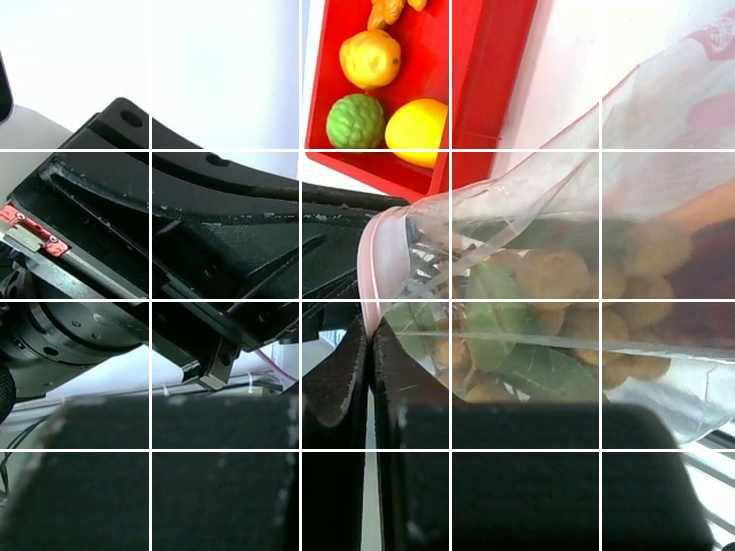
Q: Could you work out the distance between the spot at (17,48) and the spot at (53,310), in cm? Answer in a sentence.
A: The actual distance between the spot at (17,48) and the spot at (53,310) is close to 62.3 cm.
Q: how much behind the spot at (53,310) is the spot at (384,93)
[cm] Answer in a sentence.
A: In this image, the spot at (384,93) is behind the spot at (53,310) by roughly 39.1 cm.
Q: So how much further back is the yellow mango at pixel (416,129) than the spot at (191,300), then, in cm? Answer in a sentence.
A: The yellow mango at pixel (416,129) sits deeper in the scene than the spot at (191,300), by 26.6 cm.
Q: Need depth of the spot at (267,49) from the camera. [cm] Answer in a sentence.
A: The distance from the camera to the spot at (267,49) is 78.7 cm.
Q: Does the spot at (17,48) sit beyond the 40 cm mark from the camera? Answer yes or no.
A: yes
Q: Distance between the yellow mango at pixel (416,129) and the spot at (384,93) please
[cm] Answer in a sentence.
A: The real-world distance between the yellow mango at pixel (416,129) and the spot at (384,93) is approximately 16.8 cm.
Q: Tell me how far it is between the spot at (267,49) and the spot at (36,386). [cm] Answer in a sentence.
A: The estimated distance from the spot at (36,386) to the spot at (267,49) is 71.3 cm.
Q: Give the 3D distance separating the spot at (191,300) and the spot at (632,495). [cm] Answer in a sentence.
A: The distance of the spot at (191,300) from the spot at (632,495) is about 16.4 cm.
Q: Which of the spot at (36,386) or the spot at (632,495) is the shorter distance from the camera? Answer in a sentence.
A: When the spot at (36,386) and the spot at (632,495) are compared by distance to the camera, the closer is the spot at (632,495).
